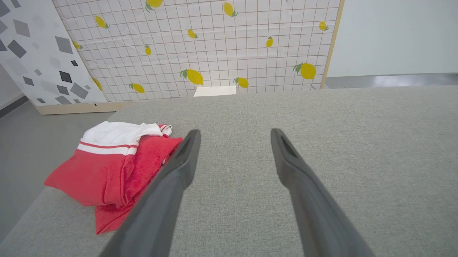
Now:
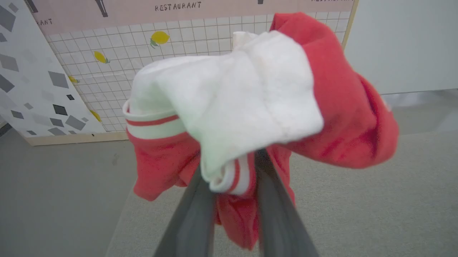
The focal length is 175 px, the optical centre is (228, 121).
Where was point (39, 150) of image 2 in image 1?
[47, 119]
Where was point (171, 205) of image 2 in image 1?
hidden
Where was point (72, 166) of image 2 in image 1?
[73, 132]
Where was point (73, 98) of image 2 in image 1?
[76, 64]
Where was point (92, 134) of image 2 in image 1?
[95, 104]
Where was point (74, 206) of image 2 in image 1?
hidden
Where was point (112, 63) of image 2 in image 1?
[111, 28]
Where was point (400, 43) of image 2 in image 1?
[408, 16]
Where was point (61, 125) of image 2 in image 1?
[67, 92]
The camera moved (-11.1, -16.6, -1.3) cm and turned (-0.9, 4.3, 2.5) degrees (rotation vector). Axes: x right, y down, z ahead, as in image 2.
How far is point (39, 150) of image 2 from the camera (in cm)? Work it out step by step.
Same point in image 1: (47, 119)
Lens distortion: too large to triangulate
Depth by eye ≈ 107.4 cm
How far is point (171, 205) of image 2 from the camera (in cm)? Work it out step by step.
Same point in image 1: hidden, so can't triangulate
Depth by eye ≈ 36.8 cm
